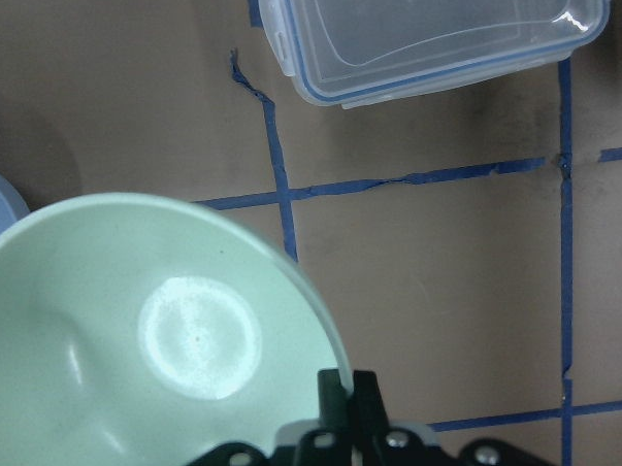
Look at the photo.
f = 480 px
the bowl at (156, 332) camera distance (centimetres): 19.2
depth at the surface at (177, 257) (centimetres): 17.5
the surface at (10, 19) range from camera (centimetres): 36.8
